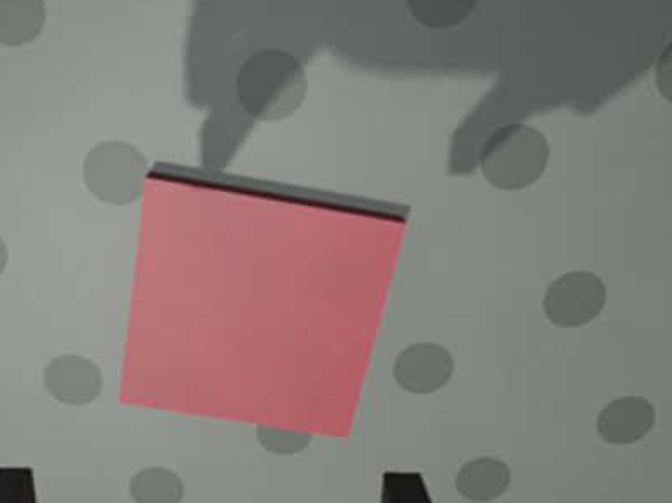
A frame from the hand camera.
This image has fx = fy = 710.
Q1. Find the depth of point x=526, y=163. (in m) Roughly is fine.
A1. 0.22 m

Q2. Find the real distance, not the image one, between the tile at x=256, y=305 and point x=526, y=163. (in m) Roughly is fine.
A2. 0.09 m

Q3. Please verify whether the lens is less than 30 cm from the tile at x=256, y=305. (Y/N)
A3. Y

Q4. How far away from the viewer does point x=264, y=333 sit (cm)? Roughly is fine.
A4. 23 cm

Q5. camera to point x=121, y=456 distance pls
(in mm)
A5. 249 mm

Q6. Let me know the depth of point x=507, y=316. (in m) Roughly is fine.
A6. 0.24 m

